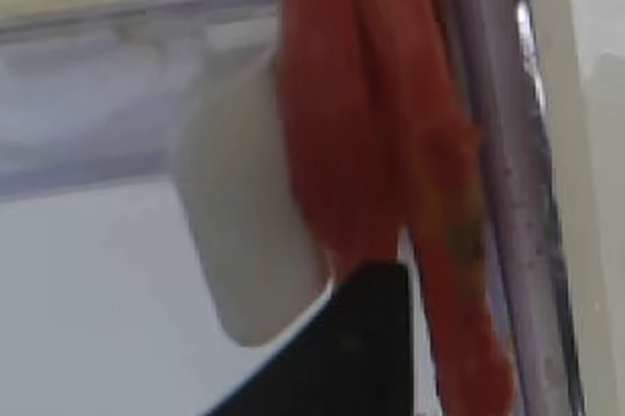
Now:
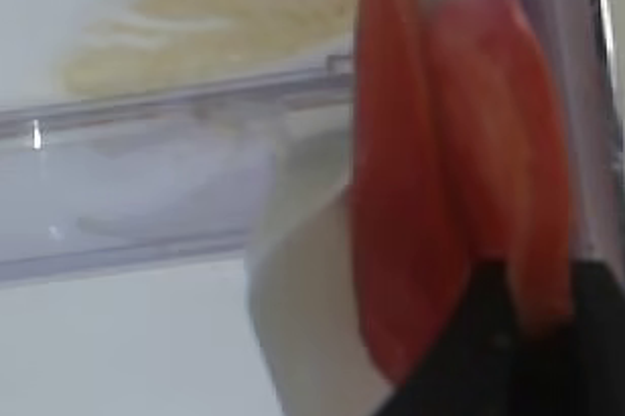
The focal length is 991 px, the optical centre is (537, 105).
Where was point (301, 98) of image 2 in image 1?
[223, 18]
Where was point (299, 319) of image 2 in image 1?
[221, 186]
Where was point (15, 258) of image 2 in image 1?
out of view
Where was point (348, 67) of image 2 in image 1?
out of view
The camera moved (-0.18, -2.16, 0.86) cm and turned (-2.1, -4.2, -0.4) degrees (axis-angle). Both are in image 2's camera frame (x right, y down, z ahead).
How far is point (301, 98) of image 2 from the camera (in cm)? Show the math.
Match in image 1: (223, 18)
Lens distortion: small
With the camera's turn undone = (223, 18) rotated by (2.1, 4.2, 0.4) degrees = (301, -19)
Disparity in y = -19 - 98 = -117 px
Pixels from centre = -19 - 105 = -124 px
Depth = (focal length * move down - pixels from centre * move ahead) / disparity = (991 * (-2.16) - (-124) * 0.86) / (-117) = (-2140.56 - (-106.64)) / (-117) = -2033.92 / (-117) = 17.4 cm
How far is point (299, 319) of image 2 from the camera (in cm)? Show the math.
Match in image 1: (221, 186)
Lens distortion: small
With the camera's turn undone = (221, 186) rotated by (2.1, 4.2, 0.4) degrees = (300, 146)
Disparity in y = 146 - 319 = -173 px
Pixels from centre = 146 - 105 = 41 px
Depth = (focal length * move down - pixels from centre * move ahead) / disparity = (991 * (-2.16) - 41 * 0.86) / (-173) = (-2140.56 - 35.26) / (-173) = -2175.82 / (-173) = 12.6 cm
